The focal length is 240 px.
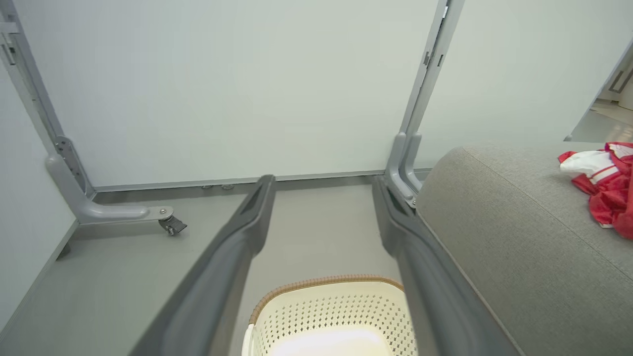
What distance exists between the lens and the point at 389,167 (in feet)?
2.930

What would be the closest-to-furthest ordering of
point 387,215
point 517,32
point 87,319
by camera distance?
1. point 387,215
2. point 87,319
3. point 517,32

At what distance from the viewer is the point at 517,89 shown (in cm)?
87.1

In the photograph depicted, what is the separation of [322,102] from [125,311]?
686 millimetres

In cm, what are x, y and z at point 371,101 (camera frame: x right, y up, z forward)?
(17.0, 21.5, 74.6)

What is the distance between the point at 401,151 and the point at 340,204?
29.3 centimetres

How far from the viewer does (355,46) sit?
0.642 metres

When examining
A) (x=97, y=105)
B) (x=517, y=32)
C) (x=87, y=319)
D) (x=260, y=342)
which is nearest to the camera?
(x=260, y=342)

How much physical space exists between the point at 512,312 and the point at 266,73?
2.375 ft

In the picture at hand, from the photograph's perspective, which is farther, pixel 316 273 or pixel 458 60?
pixel 458 60

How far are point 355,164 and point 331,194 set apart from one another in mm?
141

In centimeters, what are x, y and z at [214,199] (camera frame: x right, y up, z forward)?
(-33.5, -9.2, 79.0)

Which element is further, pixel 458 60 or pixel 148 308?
pixel 458 60

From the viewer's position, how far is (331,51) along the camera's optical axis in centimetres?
63.2

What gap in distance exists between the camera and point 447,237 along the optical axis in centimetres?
56.3

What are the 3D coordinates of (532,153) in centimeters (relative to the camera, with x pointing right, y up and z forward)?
(47.7, 3.9, 51.6)

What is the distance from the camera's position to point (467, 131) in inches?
36.24

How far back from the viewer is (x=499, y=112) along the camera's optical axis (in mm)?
914

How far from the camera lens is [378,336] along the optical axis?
48.9 centimetres

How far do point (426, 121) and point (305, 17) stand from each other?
0.529 metres

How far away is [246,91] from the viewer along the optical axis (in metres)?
0.627

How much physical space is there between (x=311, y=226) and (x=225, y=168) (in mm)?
316

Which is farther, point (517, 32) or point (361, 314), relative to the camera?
point (517, 32)
